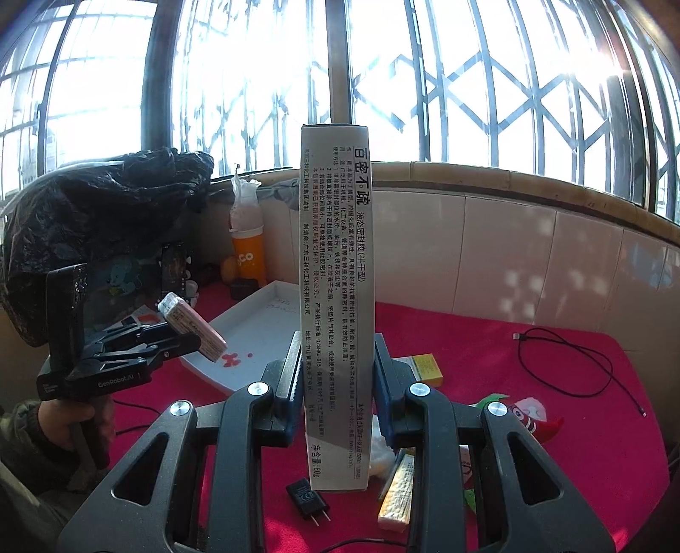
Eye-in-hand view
Operator: Figure out whether the black charger located at (307, 502) or the tall grey sealant box located at (337, 306) is nearer the camera.
Robot: the tall grey sealant box
Operator: Where along the depth axis is pixel (313, 62), counting from the camera?
Robot: ~620 millimeters
Operator: I'd like the distance from the camera to pixel (429, 400).
Robot: ~69 millimeters
Operator: Please compute the straight-line distance between pixel (356, 384) and the tall grey sealant box located at (337, 306).
Robot: ~31 millimeters
Operator: camera to pixel (509, 166) distance pls
Robot: ~543 millimeters
Operator: How far from the camera would you say pixel (398, 162) is?
Robot: ~502 millimeters
